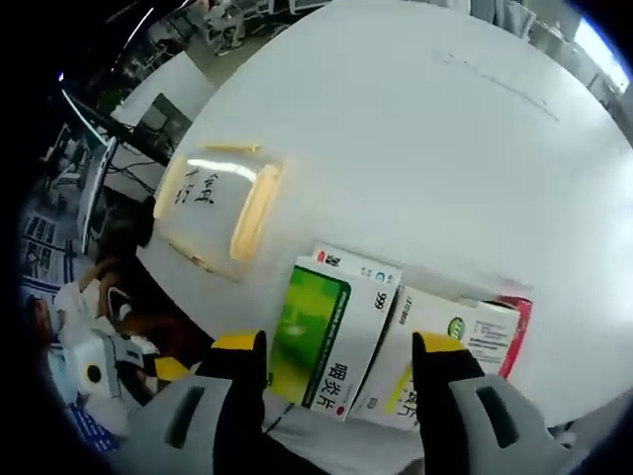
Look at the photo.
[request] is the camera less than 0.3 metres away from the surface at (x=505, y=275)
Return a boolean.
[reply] true
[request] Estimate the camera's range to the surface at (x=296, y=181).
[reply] about 0.239 metres
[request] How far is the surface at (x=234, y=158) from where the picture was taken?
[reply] about 0.257 metres
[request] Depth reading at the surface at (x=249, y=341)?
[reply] about 0.086 metres
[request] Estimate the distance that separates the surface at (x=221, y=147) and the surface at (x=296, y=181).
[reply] about 0.154 metres
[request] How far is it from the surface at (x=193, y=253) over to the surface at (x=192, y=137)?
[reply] about 0.260 metres
